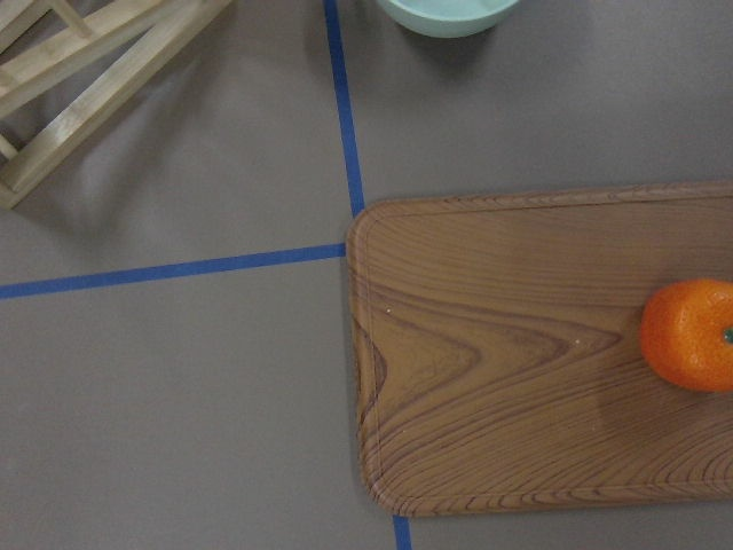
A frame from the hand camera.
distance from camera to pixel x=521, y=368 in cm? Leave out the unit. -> 35.8
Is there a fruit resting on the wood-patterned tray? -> Yes, there is.
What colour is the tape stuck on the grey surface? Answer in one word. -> Blue
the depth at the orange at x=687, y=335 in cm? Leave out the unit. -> 32.3
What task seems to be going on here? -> Possibly picking up or placing fruit
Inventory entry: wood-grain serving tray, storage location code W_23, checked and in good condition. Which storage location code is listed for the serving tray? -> W_23
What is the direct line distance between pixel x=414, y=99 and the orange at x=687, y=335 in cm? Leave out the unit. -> 23.8
